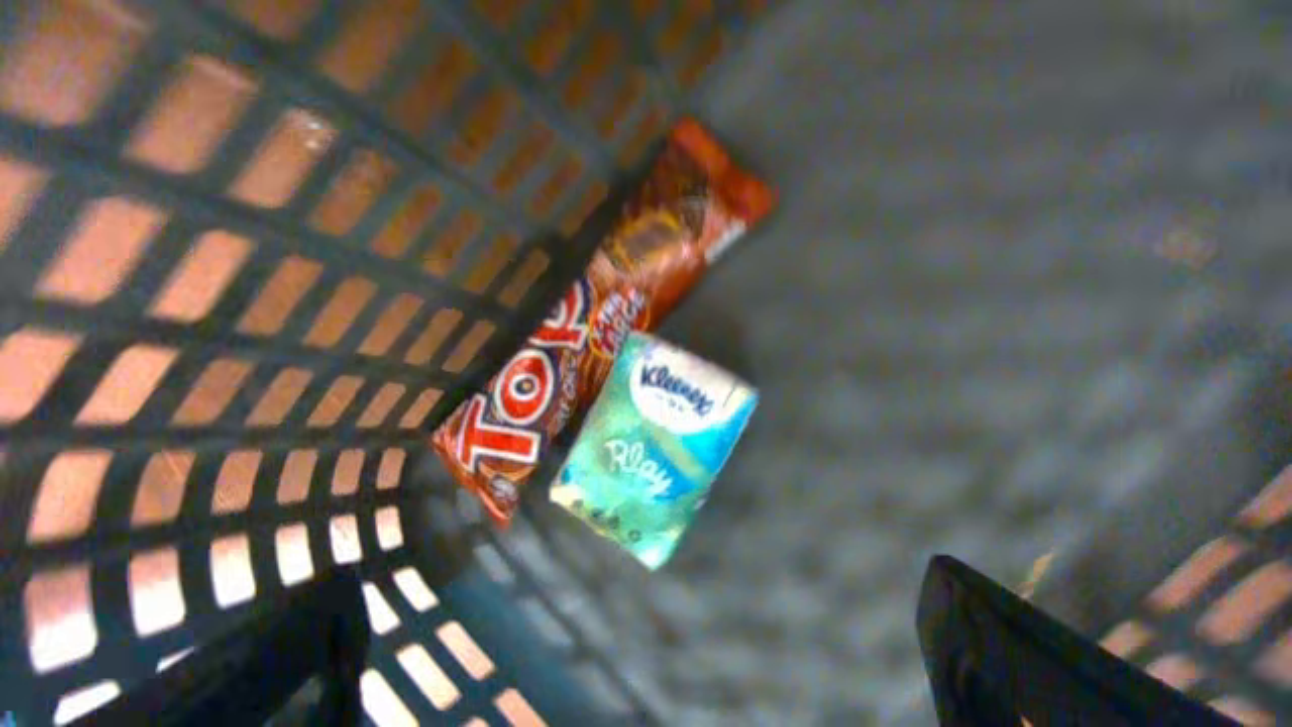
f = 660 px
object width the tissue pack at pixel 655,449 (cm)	5
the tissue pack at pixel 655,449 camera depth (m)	0.24
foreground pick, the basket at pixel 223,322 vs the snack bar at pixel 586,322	basket
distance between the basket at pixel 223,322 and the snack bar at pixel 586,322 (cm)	12
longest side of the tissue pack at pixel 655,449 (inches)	3
